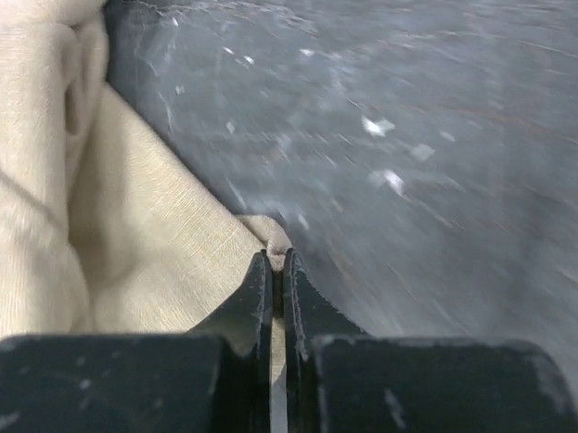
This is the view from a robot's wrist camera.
How far into the scene is point 391,142, counting from the camera?
Options: 17.3 cm | 8.6 cm
17.3 cm
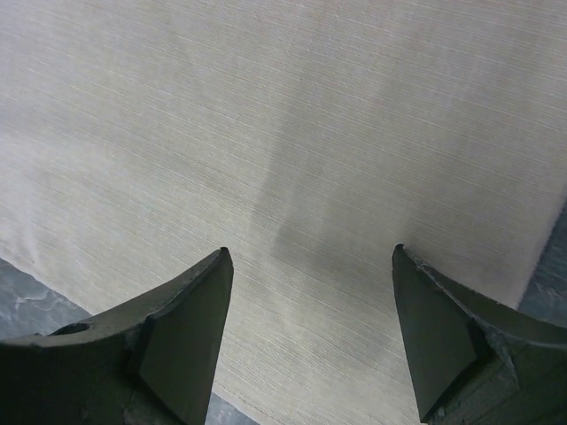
How far into the scene is point 291,120, counting from the camera?
Options: 31.9 cm | 16.1 cm
16.1 cm
